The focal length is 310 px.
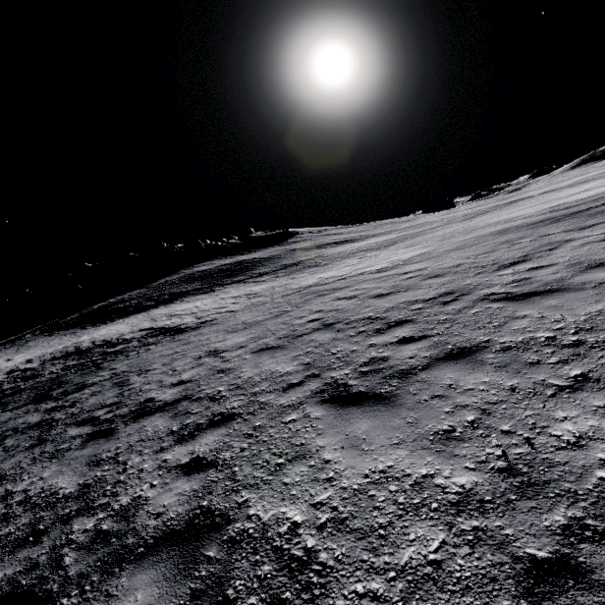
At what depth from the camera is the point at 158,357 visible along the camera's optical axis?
12.3 metres

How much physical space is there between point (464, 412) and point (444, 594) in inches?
73.9

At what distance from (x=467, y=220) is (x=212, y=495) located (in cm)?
3392

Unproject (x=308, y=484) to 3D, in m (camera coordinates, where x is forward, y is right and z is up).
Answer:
(3.31, 0.06, -1.92)

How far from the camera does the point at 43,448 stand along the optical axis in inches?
286

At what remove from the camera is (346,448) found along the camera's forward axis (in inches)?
143

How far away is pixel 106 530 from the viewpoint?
3.78 m

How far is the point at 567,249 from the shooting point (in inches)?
319

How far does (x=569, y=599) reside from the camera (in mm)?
1799

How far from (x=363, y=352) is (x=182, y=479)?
3.64 m

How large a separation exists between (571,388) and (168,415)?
21.5 ft

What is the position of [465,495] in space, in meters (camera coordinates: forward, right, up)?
(2.60, 1.34, -1.59)

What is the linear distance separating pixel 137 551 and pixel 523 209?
27.0 meters

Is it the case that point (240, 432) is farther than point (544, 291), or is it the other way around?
point (544, 291)

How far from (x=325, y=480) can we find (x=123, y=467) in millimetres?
3748

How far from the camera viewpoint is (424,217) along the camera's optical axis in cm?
7625

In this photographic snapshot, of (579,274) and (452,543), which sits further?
(579,274)

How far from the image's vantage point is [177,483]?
415cm

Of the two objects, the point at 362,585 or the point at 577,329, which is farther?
the point at 577,329

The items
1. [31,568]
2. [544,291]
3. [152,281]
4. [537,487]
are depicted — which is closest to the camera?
[537,487]

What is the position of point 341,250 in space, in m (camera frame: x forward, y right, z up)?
(37.46, 4.59, 6.12)

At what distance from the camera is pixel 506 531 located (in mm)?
2239

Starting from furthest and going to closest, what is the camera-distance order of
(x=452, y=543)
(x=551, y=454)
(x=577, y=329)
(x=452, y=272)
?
(x=452, y=272) > (x=577, y=329) > (x=551, y=454) > (x=452, y=543)
